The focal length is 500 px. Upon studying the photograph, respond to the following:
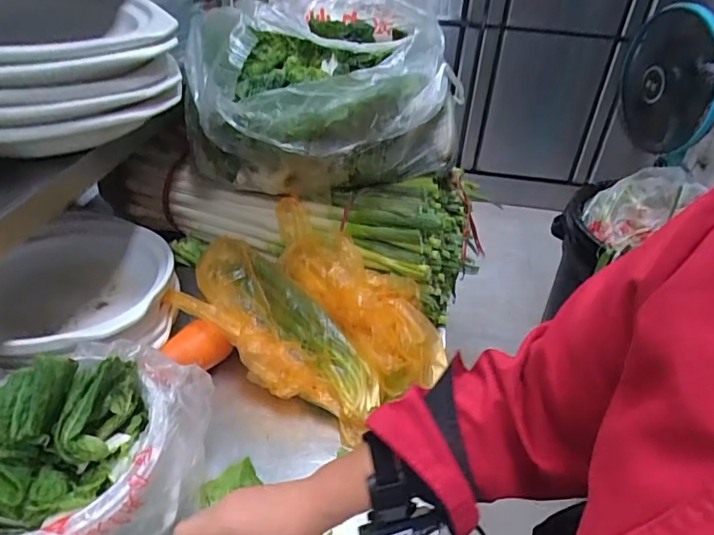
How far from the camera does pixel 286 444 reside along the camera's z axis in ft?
2.23

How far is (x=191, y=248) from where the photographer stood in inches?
38.46

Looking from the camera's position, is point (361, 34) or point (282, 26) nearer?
point (282, 26)

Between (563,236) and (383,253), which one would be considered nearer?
(383,253)

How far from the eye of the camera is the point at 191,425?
556 millimetres

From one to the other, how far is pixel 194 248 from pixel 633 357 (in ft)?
2.89

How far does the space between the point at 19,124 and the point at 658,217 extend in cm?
140.2

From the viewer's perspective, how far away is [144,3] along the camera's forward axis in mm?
679

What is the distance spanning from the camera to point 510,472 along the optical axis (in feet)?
1.30

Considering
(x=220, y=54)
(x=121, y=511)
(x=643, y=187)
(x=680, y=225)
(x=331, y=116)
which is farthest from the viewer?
(x=643, y=187)

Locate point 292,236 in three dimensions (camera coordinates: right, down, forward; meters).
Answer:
(-0.106, -0.050, 0.824)

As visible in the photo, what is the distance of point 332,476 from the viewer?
43.6 centimetres

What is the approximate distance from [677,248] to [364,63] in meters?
0.84

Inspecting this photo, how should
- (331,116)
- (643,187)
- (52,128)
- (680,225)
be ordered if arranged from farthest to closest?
(643,187)
(331,116)
(52,128)
(680,225)

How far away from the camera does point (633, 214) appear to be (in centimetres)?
130.9

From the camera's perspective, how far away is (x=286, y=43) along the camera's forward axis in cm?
85.9

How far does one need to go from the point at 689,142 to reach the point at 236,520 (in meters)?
1.84

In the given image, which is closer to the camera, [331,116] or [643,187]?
[331,116]

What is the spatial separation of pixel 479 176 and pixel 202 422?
99.77 inches

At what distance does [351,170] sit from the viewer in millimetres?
794

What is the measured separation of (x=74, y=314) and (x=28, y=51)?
1.254 feet

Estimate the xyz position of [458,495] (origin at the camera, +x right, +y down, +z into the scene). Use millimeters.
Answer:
(80, 179, 388)

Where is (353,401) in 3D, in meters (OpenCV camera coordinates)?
(-0.004, 0.183, 0.682)
